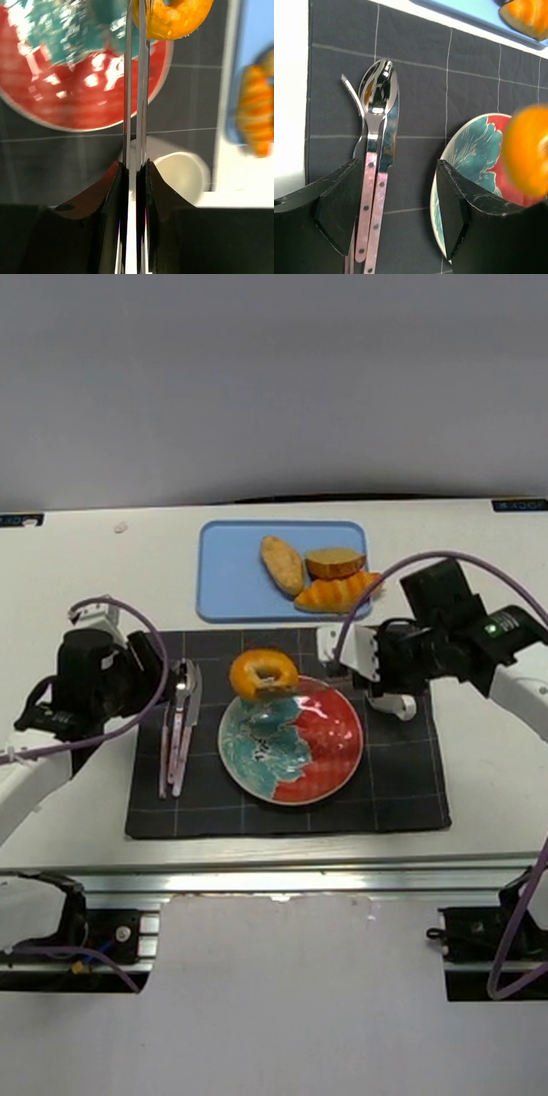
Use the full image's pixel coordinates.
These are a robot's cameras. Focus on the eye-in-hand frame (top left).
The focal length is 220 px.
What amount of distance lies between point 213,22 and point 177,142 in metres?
0.184

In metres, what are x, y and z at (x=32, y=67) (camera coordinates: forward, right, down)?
(0.253, -0.116, -0.078)

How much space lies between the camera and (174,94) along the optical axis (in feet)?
1.086

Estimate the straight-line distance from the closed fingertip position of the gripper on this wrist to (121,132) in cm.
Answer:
16.9

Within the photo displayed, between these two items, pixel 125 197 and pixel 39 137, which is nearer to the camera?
pixel 125 197

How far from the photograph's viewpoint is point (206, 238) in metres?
0.030

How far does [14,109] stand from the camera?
0.266 m

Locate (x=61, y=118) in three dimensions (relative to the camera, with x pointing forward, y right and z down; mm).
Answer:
(268, -90, -21)

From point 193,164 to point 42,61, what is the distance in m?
0.206

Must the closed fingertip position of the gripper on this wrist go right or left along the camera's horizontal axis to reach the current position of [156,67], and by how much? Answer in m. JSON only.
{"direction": "right", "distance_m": 0.027}

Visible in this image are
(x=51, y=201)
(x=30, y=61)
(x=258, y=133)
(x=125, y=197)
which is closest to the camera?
(x=125, y=197)

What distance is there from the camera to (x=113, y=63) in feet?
0.932

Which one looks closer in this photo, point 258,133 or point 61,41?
point 61,41

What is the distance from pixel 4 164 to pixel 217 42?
1.113 feet

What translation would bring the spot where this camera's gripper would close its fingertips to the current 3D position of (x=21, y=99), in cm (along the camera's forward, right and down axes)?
(10.2, -12.6, -6.1)

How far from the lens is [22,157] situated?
28.1 centimetres

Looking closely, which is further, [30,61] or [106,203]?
[30,61]

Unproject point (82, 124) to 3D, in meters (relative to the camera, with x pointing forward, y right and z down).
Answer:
(0.275, -0.065, -0.016)

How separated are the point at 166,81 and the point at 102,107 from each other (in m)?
0.104

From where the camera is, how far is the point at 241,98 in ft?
1.137

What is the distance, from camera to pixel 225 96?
14.25 inches

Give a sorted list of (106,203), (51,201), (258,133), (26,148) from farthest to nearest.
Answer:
(258,133), (51,201), (26,148), (106,203)

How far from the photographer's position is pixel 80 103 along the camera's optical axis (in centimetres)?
27.7

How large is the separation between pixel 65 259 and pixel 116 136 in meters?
0.270

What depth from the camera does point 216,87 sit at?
1.155 feet

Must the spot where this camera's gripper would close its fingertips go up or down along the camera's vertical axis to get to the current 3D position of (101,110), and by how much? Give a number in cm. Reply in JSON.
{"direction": "up", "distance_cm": 5.2}

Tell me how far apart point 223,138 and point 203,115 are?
0.062m
